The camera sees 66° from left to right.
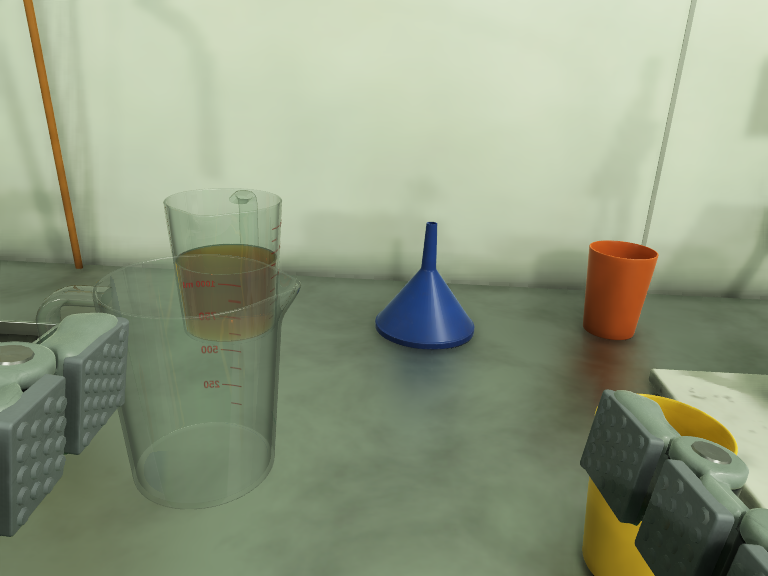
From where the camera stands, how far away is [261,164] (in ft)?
2.59

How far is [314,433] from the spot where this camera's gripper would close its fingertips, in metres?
0.35

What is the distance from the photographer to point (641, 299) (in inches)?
26.03

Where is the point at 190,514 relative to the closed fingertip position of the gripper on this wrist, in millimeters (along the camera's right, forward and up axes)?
(-125, 246, -124)

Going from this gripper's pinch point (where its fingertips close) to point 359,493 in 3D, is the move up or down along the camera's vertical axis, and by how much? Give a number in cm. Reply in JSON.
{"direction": "down", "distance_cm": 11.9}

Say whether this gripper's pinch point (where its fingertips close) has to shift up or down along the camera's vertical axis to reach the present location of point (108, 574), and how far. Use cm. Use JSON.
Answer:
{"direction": "down", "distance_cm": 14.1}

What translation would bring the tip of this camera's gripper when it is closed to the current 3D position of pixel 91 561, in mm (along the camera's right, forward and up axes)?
(-171, 206, -137)

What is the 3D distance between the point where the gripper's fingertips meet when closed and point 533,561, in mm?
281

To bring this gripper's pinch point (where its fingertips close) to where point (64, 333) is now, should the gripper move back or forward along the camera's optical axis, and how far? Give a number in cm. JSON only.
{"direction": "back", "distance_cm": 2.3}

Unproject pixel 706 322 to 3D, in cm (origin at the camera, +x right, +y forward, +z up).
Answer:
(40.3, 73.9, -4.3)

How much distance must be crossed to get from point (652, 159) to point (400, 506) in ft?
1.93

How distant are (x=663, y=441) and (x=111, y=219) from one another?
2.732 ft

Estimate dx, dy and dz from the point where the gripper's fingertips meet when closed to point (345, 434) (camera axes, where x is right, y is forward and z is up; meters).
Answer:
(-0.028, 0.337, -0.094)

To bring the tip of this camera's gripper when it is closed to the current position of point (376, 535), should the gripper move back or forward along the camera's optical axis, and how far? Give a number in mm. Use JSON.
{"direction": "forward", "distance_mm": 235}

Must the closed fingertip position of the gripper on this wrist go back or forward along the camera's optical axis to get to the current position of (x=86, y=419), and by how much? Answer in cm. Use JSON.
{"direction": "back", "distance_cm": 2.6}

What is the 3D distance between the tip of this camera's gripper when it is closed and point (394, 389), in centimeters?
41.4

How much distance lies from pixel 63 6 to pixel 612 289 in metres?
0.74

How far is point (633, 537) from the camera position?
0.33 metres

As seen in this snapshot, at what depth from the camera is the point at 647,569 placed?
0.33m

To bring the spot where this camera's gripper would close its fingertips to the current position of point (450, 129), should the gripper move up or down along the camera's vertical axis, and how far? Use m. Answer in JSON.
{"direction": "up", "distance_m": 0.231}
